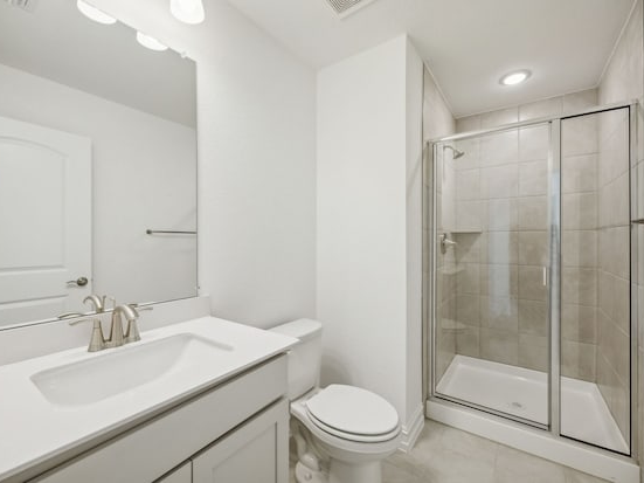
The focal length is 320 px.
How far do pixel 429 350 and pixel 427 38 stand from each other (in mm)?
1914

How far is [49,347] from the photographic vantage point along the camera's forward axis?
1.02m

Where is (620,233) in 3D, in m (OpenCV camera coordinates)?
(1.57, -0.04, 1.68)

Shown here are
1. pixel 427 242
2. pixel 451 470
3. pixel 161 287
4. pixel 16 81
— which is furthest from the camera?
pixel 427 242

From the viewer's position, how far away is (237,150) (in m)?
1.61

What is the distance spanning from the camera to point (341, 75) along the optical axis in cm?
205

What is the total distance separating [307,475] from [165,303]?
104cm

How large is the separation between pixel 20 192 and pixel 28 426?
2.32ft

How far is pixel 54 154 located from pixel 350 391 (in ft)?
5.07

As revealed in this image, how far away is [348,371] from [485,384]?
1051 millimetres

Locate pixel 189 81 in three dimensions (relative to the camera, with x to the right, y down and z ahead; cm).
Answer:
(-59, -72, 144)

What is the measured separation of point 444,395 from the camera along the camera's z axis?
2.11 meters

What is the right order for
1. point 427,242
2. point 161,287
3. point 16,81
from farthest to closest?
point 427,242 > point 161,287 > point 16,81

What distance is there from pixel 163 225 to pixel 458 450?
1925 mm

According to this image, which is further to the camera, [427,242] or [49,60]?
[427,242]

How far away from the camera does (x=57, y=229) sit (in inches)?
41.7

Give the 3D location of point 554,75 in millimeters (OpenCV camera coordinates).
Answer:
(1620, -1156, 2228)

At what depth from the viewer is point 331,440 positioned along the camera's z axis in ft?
4.31

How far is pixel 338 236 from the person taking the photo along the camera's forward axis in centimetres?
207

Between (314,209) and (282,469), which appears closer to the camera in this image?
(282,469)

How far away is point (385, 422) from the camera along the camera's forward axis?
1338mm

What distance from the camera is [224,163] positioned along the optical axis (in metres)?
1.55

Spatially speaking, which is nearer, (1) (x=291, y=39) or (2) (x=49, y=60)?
(2) (x=49, y=60)
